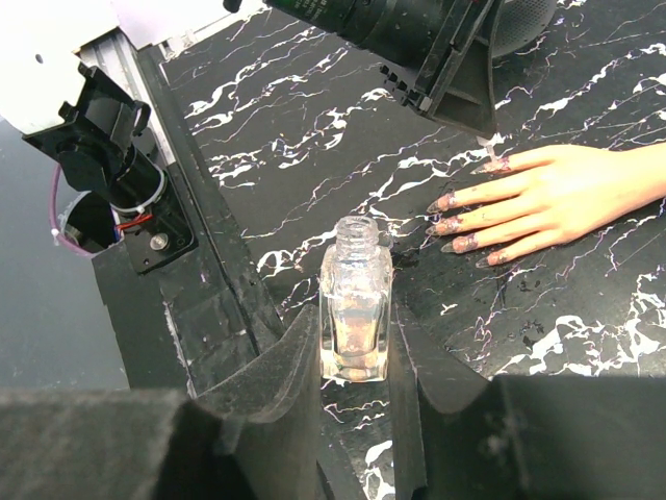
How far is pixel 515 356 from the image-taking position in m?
0.350

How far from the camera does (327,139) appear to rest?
501mm

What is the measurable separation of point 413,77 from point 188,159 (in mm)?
325

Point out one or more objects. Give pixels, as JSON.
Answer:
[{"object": "open clear polish bottle", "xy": [355, 306]}]

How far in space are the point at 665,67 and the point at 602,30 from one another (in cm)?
8.0

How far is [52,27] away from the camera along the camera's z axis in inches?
25.81

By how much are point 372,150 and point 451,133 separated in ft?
0.276

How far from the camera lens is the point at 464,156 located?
44.5 centimetres

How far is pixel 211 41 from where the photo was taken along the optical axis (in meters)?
0.632

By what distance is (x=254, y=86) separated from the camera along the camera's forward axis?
569 mm

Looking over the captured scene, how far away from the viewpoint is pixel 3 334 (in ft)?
1.614

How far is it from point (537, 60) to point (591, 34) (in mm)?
68

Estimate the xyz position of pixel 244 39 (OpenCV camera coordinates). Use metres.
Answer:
(-0.118, -0.283, 0.616)

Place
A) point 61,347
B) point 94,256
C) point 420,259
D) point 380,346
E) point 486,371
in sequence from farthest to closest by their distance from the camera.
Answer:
1. point 94,256
2. point 61,347
3. point 420,259
4. point 486,371
5. point 380,346

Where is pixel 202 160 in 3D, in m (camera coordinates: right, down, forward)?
(-0.150, -0.103, 0.536)

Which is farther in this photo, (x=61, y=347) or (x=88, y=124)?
(x=61, y=347)

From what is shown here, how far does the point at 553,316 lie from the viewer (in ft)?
1.167

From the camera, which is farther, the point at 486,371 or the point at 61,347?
the point at 61,347
